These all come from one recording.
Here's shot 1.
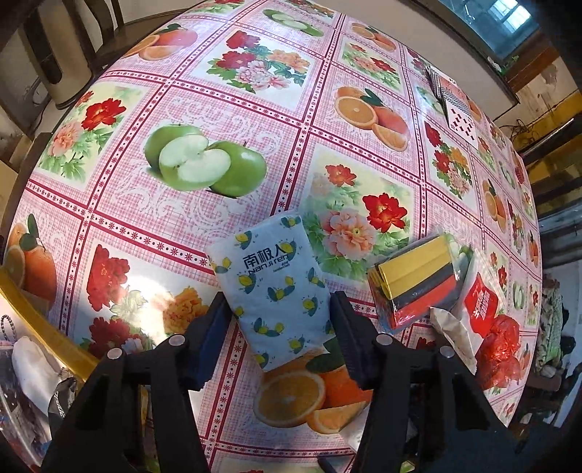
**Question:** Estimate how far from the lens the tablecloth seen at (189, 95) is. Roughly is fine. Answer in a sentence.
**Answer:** Measured from the camera, the tablecloth seen at (189, 95) is 0.14 metres away.

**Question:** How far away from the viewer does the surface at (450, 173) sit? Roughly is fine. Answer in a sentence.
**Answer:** Measured from the camera, the surface at (450, 173) is 0.20 metres away.

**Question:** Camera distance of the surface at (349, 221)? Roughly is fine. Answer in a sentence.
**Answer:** The surface at (349, 221) has a depth from the camera of 0.15 metres.

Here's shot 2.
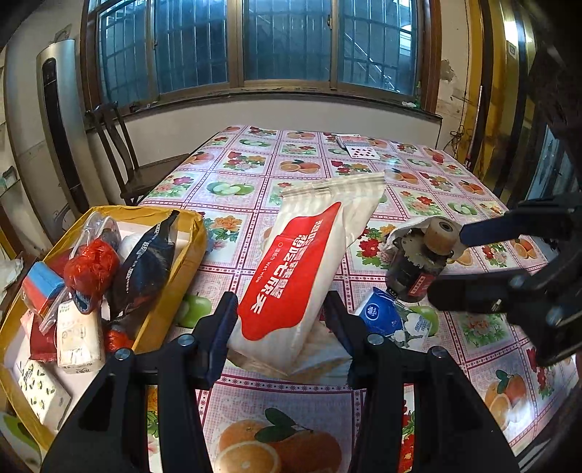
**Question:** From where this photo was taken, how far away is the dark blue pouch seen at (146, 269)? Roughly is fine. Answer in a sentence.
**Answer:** Measured from the camera, the dark blue pouch seen at (146, 269) is 0.16 metres away.

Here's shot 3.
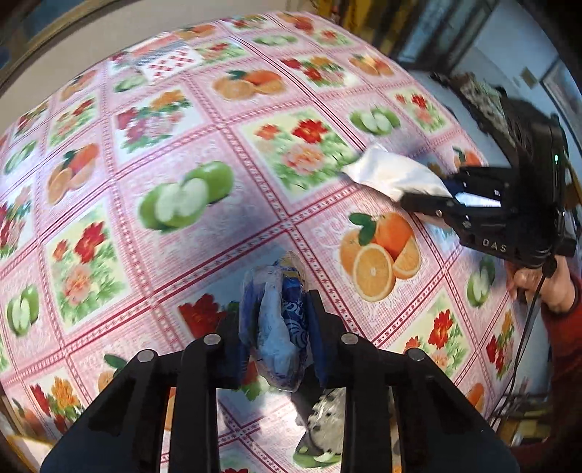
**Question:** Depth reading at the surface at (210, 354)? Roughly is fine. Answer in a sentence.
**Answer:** In this image, the depth of the surface at (210, 354) is roughly 0.07 metres.

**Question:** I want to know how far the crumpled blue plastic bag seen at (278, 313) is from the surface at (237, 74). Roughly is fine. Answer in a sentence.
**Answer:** Taking depth into account, the crumpled blue plastic bag seen at (278, 313) and the surface at (237, 74) are 0.29 metres apart.

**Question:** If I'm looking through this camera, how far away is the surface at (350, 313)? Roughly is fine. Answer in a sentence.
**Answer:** From the lens, the surface at (350, 313) is about 0.17 metres away.

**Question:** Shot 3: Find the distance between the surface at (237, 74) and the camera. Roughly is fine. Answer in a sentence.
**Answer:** The surface at (237, 74) appears at a camera distance of 0.24 metres.

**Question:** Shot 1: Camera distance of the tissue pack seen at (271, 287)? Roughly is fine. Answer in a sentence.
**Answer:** The tissue pack seen at (271, 287) has a depth from the camera of 0.11 metres.

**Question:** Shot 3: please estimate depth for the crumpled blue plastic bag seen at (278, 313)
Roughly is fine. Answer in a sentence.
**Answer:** Seen from the camera, the crumpled blue plastic bag seen at (278, 313) lies at a depth of 0.09 metres.

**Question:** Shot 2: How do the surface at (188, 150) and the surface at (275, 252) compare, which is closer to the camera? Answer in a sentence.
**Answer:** Between the surface at (188, 150) and the surface at (275, 252), the one that comes first in depth is the surface at (275, 252).

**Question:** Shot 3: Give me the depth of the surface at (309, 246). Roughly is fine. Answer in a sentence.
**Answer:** Measured from the camera, the surface at (309, 246) is 0.18 metres away.

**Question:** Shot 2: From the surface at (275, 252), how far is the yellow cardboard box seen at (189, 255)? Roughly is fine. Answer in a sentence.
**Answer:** Between the surface at (275, 252) and the yellow cardboard box seen at (189, 255), the distance is 0.14 metres.

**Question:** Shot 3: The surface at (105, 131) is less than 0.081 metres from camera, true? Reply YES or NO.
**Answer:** NO

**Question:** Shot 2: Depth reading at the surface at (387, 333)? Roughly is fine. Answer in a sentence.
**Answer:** The surface at (387, 333) lies at roughly 0.16 metres from the camera.

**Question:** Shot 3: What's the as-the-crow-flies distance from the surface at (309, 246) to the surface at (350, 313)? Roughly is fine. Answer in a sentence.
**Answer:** Measured in 3D, the distance from the surface at (309, 246) to the surface at (350, 313) is 0.06 metres.

